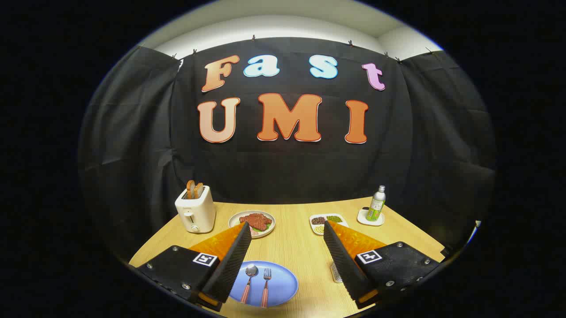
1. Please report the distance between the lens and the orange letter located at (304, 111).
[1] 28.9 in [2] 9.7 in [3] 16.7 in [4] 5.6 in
1
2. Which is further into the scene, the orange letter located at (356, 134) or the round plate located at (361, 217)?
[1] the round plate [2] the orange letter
2
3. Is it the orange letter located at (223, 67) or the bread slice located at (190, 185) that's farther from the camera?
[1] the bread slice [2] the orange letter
2
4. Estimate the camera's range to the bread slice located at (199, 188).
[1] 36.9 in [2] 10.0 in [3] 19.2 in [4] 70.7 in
3
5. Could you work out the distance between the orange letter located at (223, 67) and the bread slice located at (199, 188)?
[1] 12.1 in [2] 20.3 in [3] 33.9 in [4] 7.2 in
3
